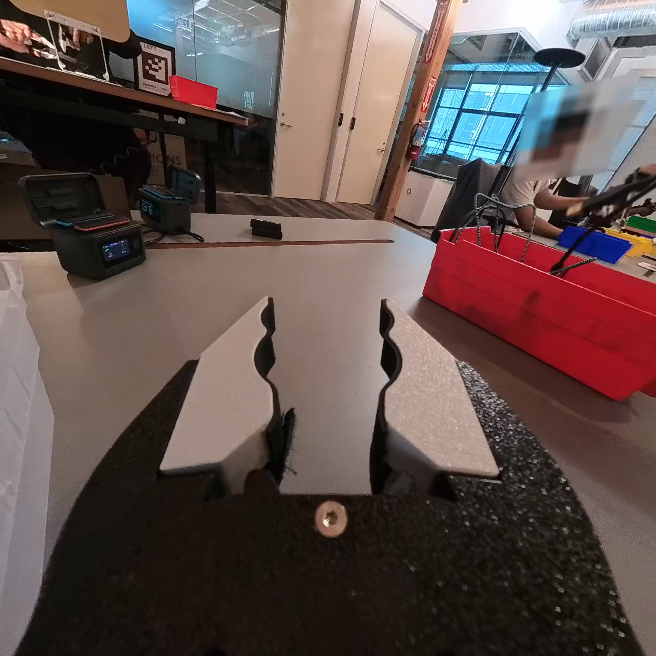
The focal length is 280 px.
Looking through the camera, pixel (279, 17) is about 10 feet away.
Seen from the camera, pixel (570, 409) lies at a depth of 1 foot.
The range from the camera to pixel (576, 36) is 13 feet.
The range from the camera to pixel (263, 77) is 11 feet.
From the lens, pixel (328, 132) is about 13 feet away.
Between pixel (451, 624) and pixel (95, 407), the one more in the foreground is pixel (451, 624).
